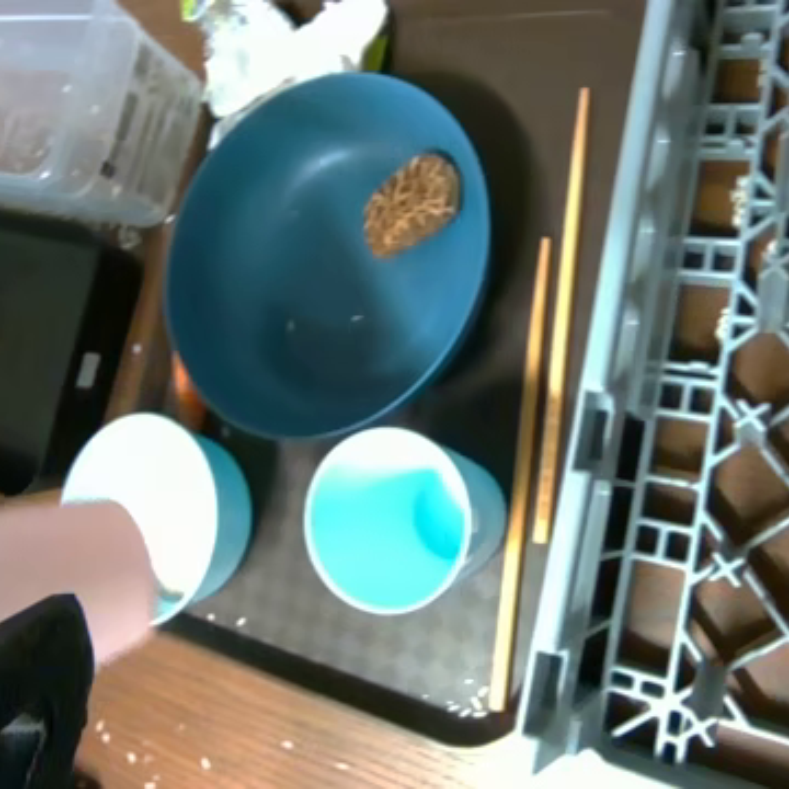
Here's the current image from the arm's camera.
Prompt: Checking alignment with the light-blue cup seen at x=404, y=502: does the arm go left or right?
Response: To center on the light-blue cup seen at x=404, y=502, the arm must translate left.

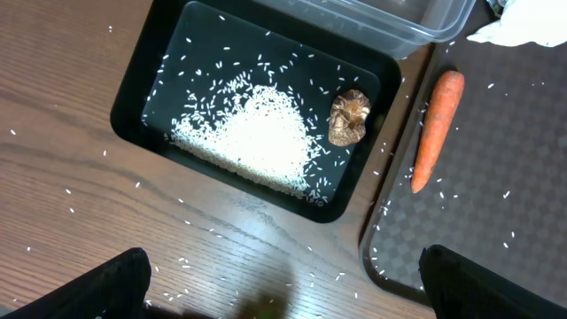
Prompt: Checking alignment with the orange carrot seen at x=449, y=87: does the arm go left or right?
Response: To center on the orange carrot seen at x=449, y=87, the arm must translate right.

